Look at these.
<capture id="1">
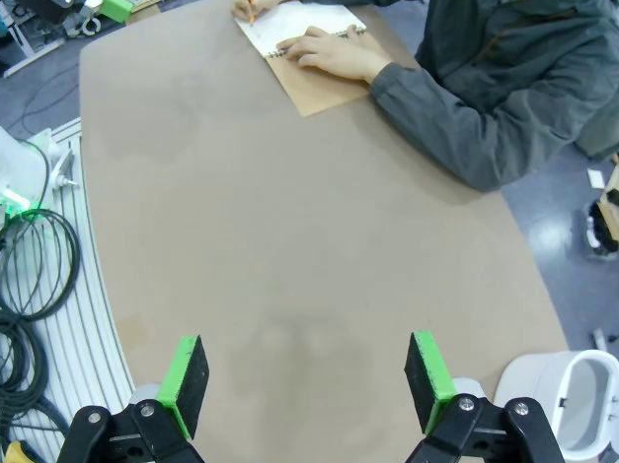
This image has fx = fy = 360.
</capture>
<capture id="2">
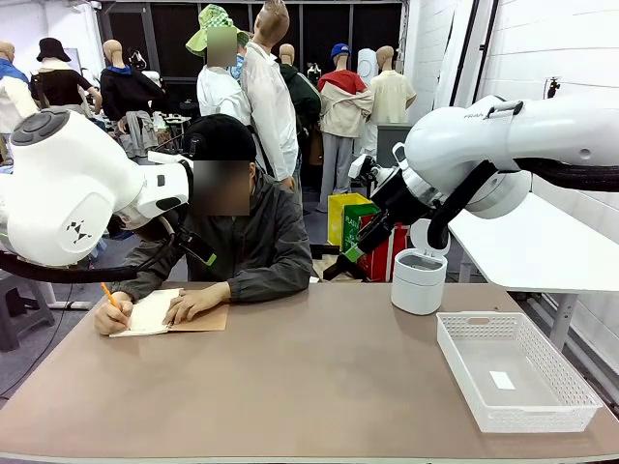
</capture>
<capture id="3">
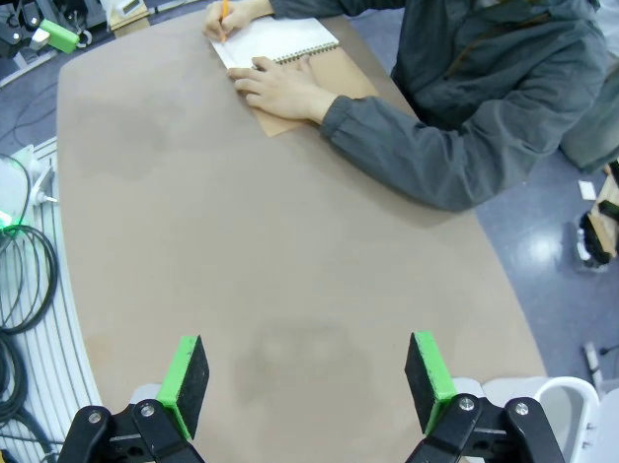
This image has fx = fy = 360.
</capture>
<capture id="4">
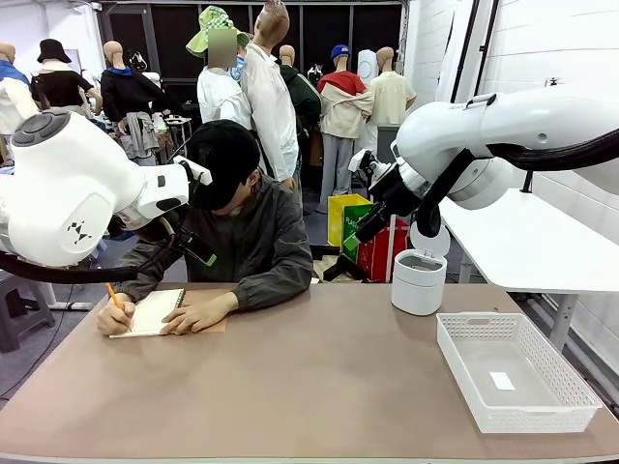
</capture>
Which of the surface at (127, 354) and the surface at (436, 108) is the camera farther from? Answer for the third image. the surface at (436, 108)
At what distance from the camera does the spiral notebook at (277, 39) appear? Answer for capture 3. 60.0 cm
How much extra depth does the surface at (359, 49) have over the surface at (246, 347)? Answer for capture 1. 9.6 cm
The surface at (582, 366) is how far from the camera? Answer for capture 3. 128.0 cm
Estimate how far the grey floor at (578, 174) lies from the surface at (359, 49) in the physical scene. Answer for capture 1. 180.1 cm
